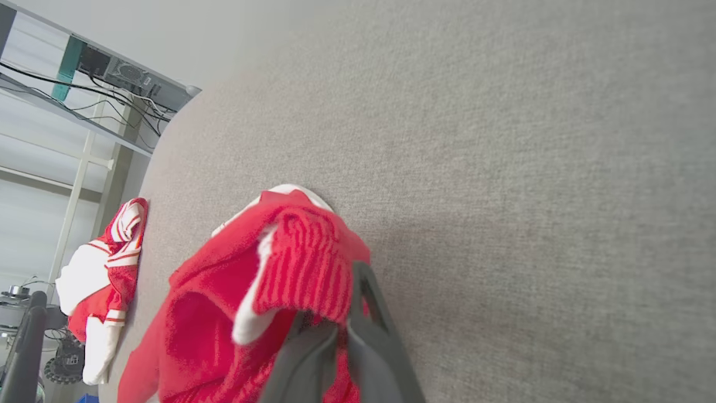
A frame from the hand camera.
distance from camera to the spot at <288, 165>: 25.7 cm.
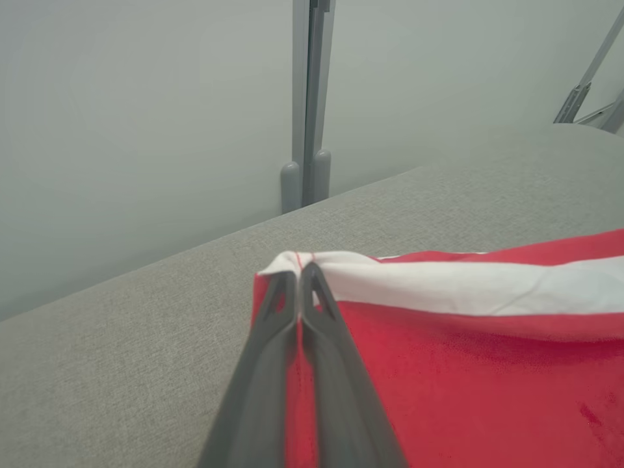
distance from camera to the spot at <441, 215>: 32.9 cm.
